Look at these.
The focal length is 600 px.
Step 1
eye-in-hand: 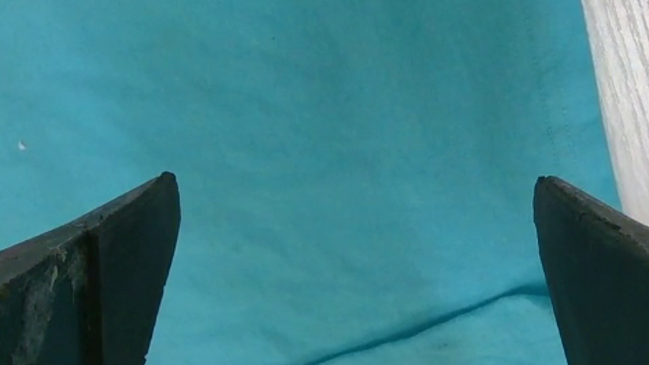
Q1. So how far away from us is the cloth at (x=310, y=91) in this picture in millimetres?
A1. about 225 mm

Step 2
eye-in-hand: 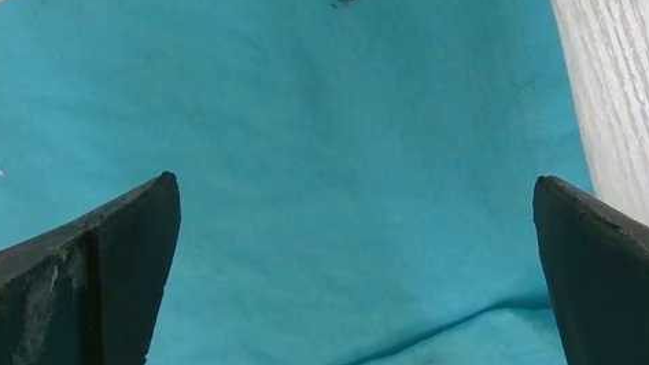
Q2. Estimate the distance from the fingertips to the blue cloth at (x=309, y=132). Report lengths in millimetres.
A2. about 80 mm

